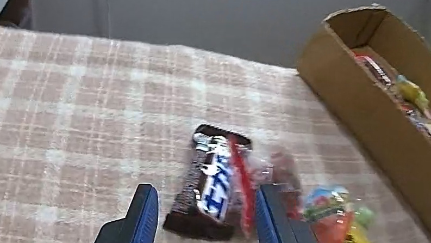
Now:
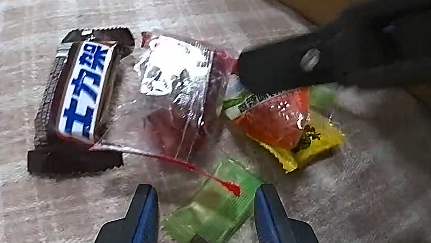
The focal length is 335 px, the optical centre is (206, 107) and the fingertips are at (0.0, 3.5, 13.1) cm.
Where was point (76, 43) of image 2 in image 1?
[213, 141]
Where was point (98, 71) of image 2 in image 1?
[230, 171]
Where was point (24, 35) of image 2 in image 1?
[164, 113]
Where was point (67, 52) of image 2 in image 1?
[206, 146]
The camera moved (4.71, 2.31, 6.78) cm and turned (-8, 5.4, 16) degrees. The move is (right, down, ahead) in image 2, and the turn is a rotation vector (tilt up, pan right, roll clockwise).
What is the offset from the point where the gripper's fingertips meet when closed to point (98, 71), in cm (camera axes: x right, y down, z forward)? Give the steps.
Match in image 1: (230, 171)
Lens distortion: small
Without the rotation = (230, 171) rotated by (8, -5.4, -16) degrees = (209, 119)
Shift in x = 209 - 98 = 111 px
Pixels from centre = 209 - 206 = 3 px
Depth = (focal length · move right - pixels from centre · move ahead) / shift = (335 · 4.71 - 3 · 6.78) / 111 = (1577.85 - 20.34) / 111 = 1557.51 / 111 = 14.0 cm
Right of the camera ≈ -4.7 cm
Down from the camera ≈ -1.5 cm
Offset = (right, down, depth) - fingertips = (-4.7, -1.5, 14.0) - (0.0, 3.5, 13.1) = (-4.7, -5.0, 0.9) cm
If I closed now, would that point be between the fingertips? no
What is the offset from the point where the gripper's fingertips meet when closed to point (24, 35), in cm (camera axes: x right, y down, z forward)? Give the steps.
Match in image 1: (164, 113)
Lens distortion: too large to triangulate
Depth ≈ 16.6 cm
Right of the camera ≈ -10.3 cm
Down from the camera ≈ -4.0 cm
Offset = (right, down, depth) - fingertips = (-10.3, -4.0, 16.6) - (0.0, 3.5, 13.1) = (-10.3, -7.5, 3.5) cm
If I closed now, would that point be between the fingertips? no
